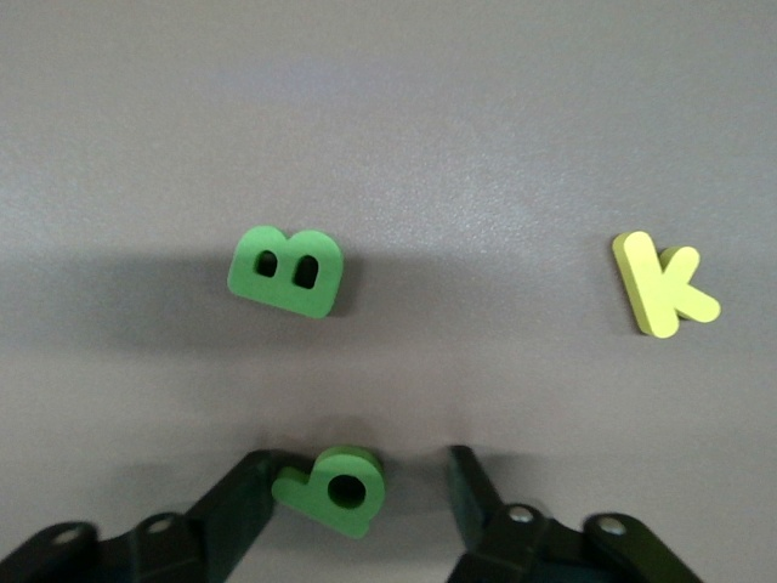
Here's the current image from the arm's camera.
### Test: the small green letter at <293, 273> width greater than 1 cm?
Yes

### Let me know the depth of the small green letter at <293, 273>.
I'd say 5 in.

